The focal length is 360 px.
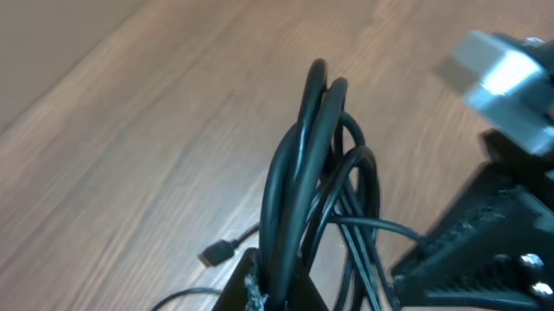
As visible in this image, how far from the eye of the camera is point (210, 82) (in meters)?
0.57

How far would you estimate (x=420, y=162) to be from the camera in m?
0.50

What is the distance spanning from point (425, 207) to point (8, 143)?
2.019 ft

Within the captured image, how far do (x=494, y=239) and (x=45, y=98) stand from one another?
0.64m

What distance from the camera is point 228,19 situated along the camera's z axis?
0.63m

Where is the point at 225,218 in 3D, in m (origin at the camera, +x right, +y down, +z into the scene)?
(-0.068, 0.083, 0.479)

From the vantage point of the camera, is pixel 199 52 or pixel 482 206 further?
pixel 199 52

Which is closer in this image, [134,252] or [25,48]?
[134,252]

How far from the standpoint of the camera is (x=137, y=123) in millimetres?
545

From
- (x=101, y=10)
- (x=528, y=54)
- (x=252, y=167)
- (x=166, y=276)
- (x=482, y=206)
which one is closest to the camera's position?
(x=528, y=54)

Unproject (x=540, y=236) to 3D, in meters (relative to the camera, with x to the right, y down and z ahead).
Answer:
(0.106, 0.033, 0.143)

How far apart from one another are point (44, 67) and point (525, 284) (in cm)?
65.0

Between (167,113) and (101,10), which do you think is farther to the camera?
(101,10)

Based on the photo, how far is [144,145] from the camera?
0.53 meters

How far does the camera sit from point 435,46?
583mm

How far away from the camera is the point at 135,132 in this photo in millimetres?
539

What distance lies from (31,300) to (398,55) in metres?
0.62

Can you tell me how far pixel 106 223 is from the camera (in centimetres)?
48.2

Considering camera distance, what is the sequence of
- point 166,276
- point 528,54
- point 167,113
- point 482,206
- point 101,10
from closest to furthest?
point 528,54 < point 482,206 < point 166,276 < point 167,113 < point 101,10

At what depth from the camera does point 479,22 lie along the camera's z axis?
602 millimetres

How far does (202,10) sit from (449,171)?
49.3cm

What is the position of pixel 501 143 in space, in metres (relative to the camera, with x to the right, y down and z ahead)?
(0.112, -0.006, 0.176)

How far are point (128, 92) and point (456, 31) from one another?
1.827 feet
